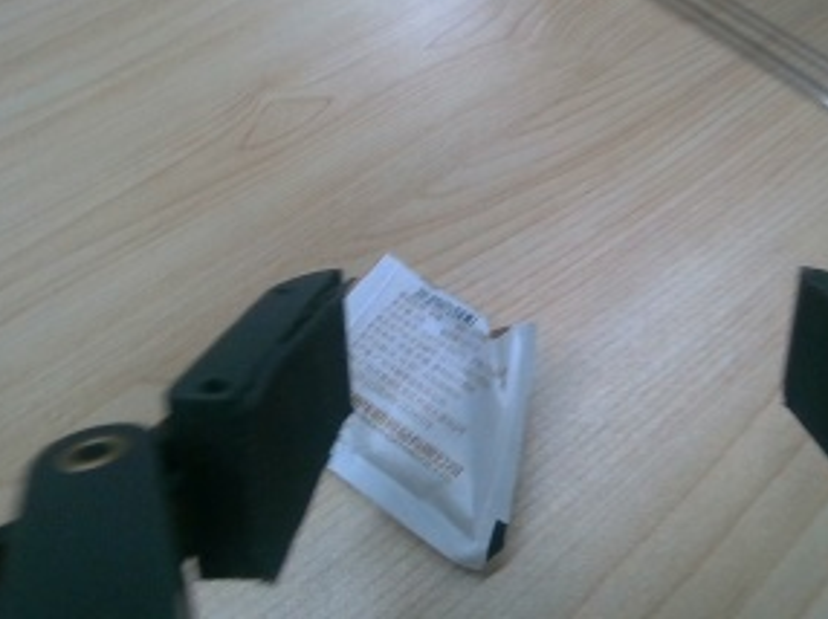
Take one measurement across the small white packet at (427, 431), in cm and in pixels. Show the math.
True size ≈ 5.3 cm
Endpoints: (415, 532), (444, 294)
Apparent size = √((444 − 415)² + (532 − 294)²) = 240 px
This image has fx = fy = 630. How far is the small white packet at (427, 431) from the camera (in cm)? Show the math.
Depth = focal length × true size / apparent size = 630 × 5.3 / 240 = 13.9 cm
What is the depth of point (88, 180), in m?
0.180
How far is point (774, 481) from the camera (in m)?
0.136
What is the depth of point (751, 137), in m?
0.188
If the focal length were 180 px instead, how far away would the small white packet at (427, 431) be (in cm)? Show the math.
Depth = focal length × true size / apparent size = 180 × 5.3 / 240 = 4.0 cm
